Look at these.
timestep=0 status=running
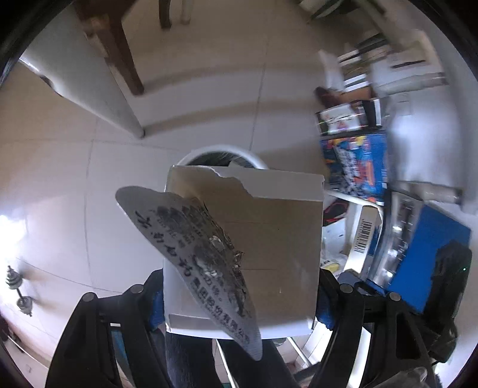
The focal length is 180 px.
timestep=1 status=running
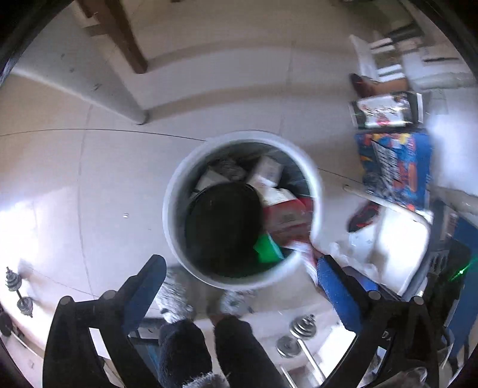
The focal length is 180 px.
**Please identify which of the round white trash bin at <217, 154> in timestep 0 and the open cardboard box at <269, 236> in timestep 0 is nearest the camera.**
The open cardboard box.

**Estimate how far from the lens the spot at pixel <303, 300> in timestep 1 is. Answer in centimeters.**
73 cm.

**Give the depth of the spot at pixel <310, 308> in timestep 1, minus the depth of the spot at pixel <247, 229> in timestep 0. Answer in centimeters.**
67 cm.

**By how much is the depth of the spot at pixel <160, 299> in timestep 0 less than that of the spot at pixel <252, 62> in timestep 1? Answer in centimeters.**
38 cm.

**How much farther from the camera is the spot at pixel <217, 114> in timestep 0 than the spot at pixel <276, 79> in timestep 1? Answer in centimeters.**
14 cm.

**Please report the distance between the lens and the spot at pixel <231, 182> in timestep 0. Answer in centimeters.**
9 cm.

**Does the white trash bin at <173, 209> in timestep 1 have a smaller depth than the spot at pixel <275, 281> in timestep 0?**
Nope.

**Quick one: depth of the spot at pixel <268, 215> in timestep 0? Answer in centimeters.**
9 cm.

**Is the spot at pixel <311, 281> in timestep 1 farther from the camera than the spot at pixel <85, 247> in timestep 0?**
Yep.

